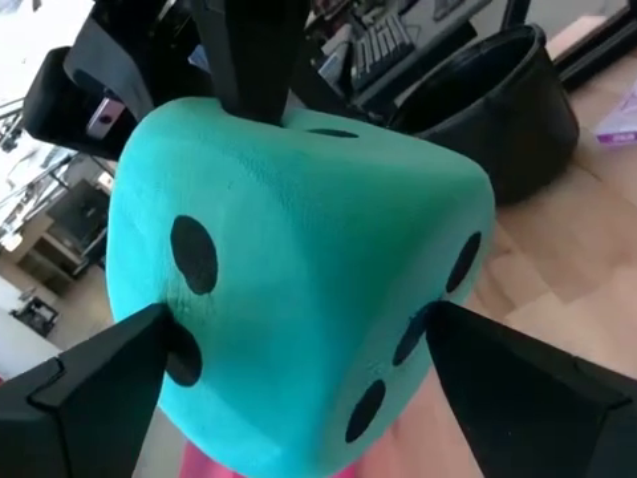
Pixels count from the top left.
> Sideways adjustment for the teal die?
My estimate is 0.005 meters to the left.
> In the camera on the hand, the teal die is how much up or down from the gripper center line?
Jog 0.026 meters up.
